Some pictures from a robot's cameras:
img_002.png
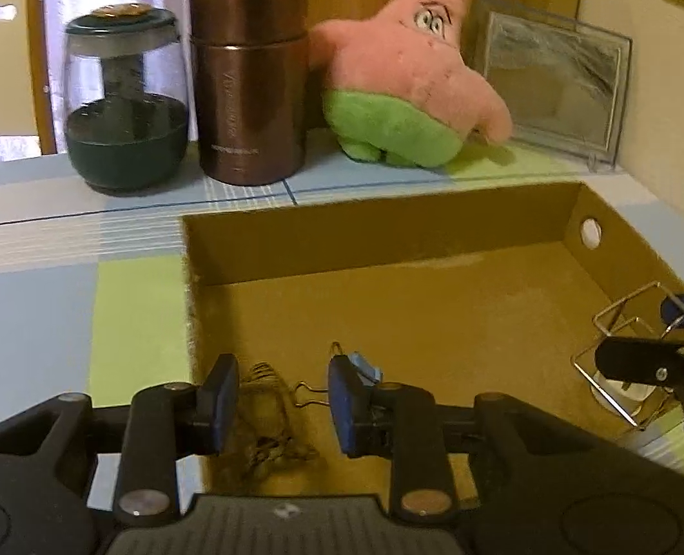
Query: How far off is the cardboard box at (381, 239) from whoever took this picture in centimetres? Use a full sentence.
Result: In camera coordinates, the cardboard box at (381, 239) has a depth of 35 centimetres.
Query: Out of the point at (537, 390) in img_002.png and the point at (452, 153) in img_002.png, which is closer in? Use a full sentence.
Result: Looking at the point at (537, 390) in img_002.png and the point at (452, 153) in img_002.png, what sits nearer the lens is the point at (537, 390) in img_002.png.
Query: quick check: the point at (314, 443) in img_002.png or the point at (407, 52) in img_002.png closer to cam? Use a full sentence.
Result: Looking at the point at (314, 443) in img_002.png and the point at (407, 52) in img_002.png, the camera sits closer to the point at (314, 443) in img_002.png.
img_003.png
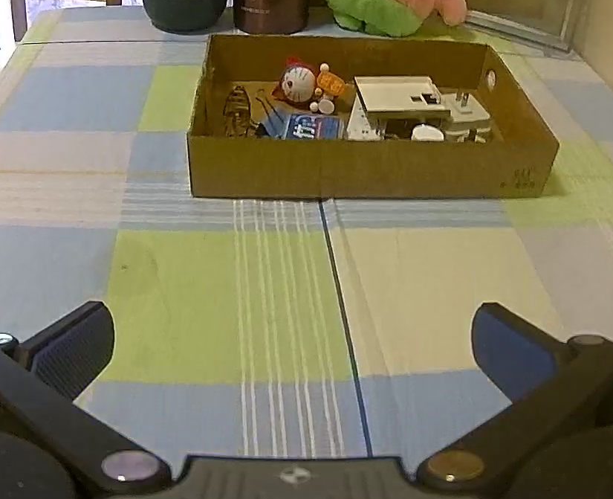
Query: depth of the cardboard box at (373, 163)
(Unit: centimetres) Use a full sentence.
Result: In camera coordinates, the cardboard box at (373, 163) has a depth of 47 centimetres.
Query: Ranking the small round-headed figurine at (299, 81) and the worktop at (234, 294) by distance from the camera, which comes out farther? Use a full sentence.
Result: From the camera's viewpoint, the farther of the small round-headed figurine at (299, 81) and the worktop at (234, 294) is the small round-headed figurine.
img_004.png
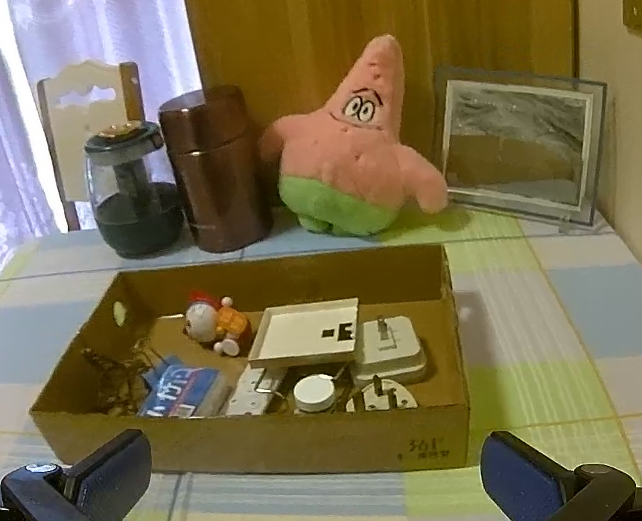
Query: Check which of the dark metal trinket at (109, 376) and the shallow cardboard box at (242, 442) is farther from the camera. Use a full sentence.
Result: Between the dark metal trinket at (109, 376) and the shallow cardboard box at (242, 442), the object deeper in the scene is the dark metal trinket.
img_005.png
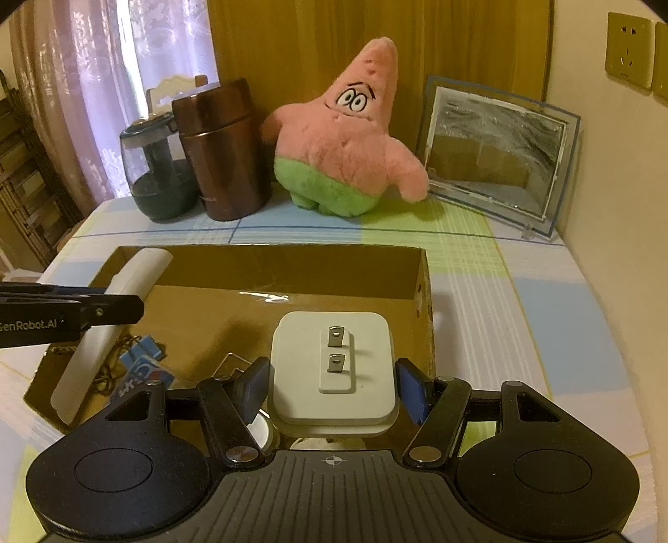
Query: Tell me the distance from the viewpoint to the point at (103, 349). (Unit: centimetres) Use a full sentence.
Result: Looking through the camera, the point at (103, 349) is about 16 centimetres away.
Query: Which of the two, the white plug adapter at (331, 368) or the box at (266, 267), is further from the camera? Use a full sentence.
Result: Between the white plug adapter at (331, 368) and the box at (266, 267), the one lying at greater depth is the box.
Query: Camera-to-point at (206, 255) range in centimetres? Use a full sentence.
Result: The point at (206, 255) sits 29 centimetres from the camera.
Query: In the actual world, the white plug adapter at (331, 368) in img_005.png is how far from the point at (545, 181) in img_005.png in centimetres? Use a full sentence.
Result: Going straight from the white plug adapter at (331, 368) in img_005.png to the point at (545, 181) in img_005.png covers 38 centimetres.
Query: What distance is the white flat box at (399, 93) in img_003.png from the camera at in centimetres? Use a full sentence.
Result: Relative to the camera, the white flat box at (399, 93) in img_003.png sits at a depth of 58 centimetres.
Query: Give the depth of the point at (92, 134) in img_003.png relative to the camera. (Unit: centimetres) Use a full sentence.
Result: From where the picture was taken, the point at (92, 134) in img_003.png is about 54 centimetres away.
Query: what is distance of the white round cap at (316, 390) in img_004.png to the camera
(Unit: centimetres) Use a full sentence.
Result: Along the camera's viewing axis, the white round cap at (316, 390) in img_004.png is 42 centimetres out.
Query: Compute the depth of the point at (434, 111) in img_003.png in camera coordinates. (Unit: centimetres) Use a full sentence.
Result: The point at (434, 111) in img_003.png is at a depth of 54 centimetres.
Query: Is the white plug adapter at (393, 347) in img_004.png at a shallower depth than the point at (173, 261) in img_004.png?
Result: yes
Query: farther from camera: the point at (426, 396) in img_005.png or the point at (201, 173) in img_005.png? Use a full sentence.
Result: Between the point at (426, 396) in img_005.png and the point at (201, 173) in img_005.png, the object deeper in the scene is the point at (201, 173) in img_005.png.
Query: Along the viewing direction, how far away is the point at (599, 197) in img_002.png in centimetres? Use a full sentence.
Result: The range from the camera to the point at (599, 197) in img_002.png is 37 centimetres.
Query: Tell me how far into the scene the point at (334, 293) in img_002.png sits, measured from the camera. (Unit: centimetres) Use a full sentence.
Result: By my estimate, the point at (334, 293) in img_002.png is 34 centimetres from the camera.
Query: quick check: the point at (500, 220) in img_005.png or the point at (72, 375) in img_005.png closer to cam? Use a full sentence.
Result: In the comparison between the point at (500, 220) in img_005.png and the point at (72, 375) in img_005.png, the closer to the camera is the point at (72, 375) in img_005.png.
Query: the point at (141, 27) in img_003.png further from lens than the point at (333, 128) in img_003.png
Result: yes
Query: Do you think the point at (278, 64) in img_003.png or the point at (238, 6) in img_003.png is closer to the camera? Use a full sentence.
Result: Comparing how far the point at (278, 64) in img_003.png and the point at (238, 6) in img_003.png are from the camera, the nearer is the point at (278, 64) in img_003.png.
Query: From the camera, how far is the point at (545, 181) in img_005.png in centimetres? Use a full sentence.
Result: From where the picture was taken, the point at (545, 181) in img_005.png is about 32 centimetres away.
